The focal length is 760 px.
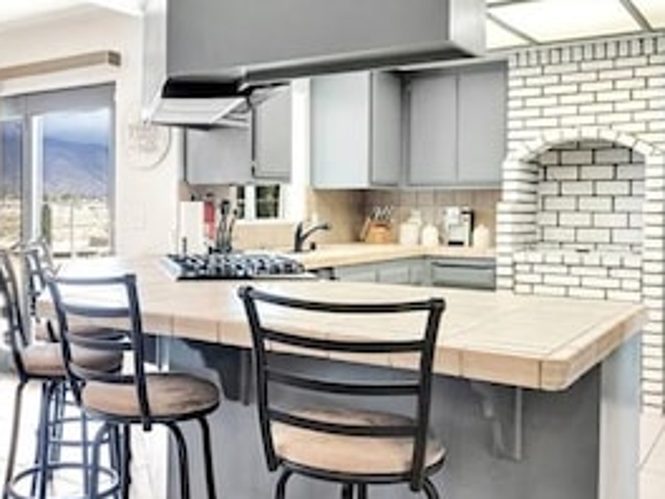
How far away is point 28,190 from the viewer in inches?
199

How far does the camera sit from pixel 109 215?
478 cm

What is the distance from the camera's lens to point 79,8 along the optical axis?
4.43 meters

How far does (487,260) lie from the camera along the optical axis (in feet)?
17.9

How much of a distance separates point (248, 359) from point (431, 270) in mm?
3473

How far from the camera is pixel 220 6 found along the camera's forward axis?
7.72 feet

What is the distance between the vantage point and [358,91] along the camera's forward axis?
5350mm

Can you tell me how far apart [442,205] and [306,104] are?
4.35 ft

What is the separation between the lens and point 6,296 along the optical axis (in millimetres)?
2415

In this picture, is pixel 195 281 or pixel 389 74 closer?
pixel 195 281

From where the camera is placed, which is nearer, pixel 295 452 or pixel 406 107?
pixel 295 452

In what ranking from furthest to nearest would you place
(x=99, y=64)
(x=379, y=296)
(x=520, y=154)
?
(x=520, y=154), (x=99, y=64), (x=379, y=296)

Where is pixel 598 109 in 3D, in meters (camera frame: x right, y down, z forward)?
(1.58, -0.87, 5.05)

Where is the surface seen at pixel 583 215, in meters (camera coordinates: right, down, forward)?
(1.63, -0.24, 5.54)

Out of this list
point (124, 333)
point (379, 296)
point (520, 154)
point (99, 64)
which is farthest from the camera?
point (520, 154)

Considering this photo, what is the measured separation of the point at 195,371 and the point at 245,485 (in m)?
0.37

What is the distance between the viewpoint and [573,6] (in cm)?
406

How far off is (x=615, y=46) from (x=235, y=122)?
8.20 ft

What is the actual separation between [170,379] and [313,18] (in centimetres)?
112

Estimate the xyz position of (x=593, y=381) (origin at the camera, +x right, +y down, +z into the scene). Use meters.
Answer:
(0.56, 0.29, 1.87)

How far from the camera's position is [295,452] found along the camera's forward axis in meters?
1.70

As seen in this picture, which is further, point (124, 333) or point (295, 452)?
point (124, 333)

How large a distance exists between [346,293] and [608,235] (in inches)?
133
